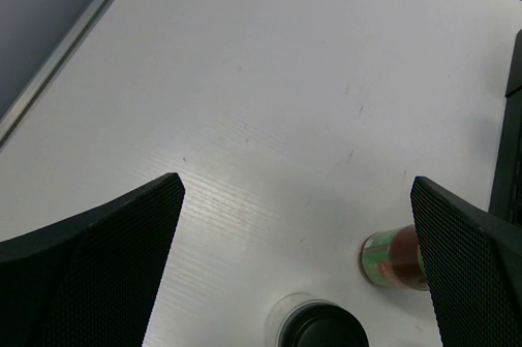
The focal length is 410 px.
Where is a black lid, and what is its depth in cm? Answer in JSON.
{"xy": [325, 346], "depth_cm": 26.9}
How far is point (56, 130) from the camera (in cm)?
38.5
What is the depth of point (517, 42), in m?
0.52
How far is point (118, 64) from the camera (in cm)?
41.6
